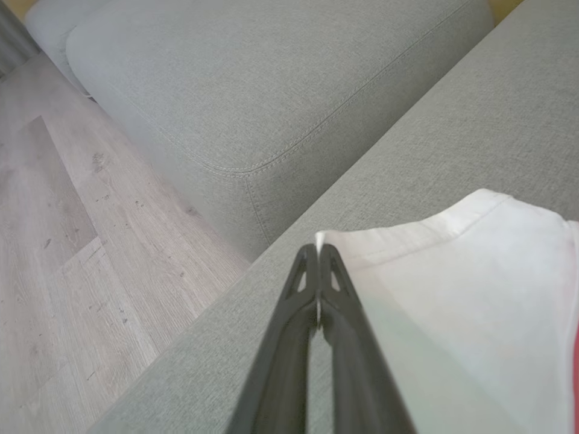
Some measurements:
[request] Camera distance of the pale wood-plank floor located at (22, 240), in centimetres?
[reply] 100.0 cm.
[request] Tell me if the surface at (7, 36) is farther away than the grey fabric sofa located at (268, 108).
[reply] Yes.
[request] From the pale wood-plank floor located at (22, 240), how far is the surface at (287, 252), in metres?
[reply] 1.166 m.
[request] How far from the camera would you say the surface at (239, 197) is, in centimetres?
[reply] 35.9 cm.
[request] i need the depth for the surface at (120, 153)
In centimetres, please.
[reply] 111.2 cm.
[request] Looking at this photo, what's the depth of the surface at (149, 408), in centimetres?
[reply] 19.0 cm.
